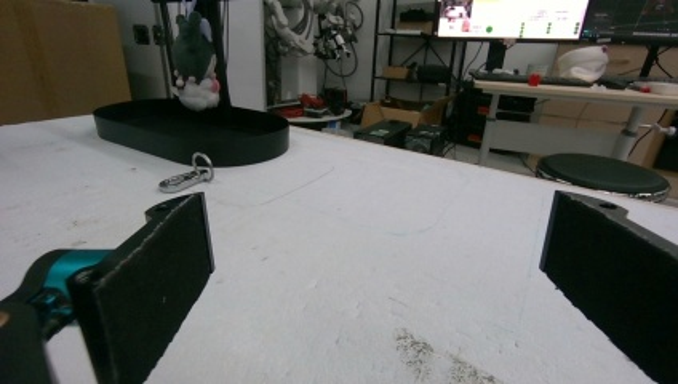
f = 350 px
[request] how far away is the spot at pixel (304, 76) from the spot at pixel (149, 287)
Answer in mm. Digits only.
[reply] 3201
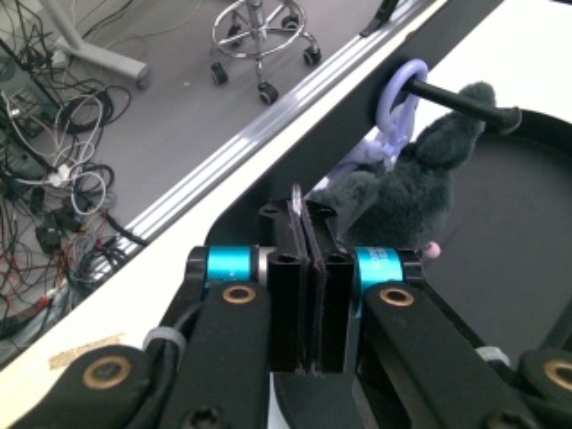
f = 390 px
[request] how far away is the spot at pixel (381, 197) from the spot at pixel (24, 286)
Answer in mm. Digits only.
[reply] 1205
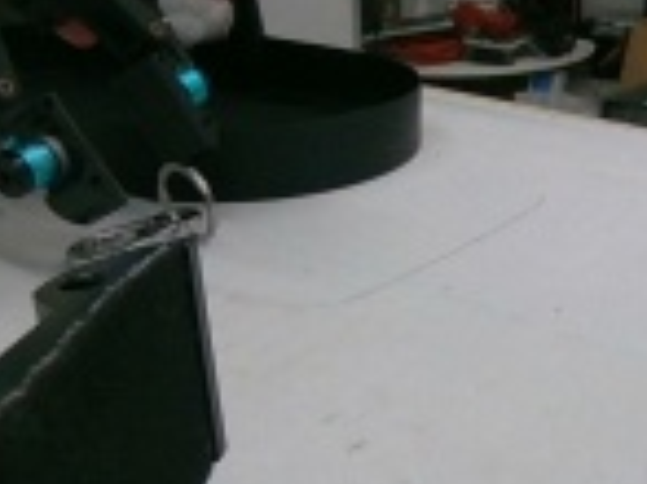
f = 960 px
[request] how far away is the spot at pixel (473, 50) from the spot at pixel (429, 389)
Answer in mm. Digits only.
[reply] 2748
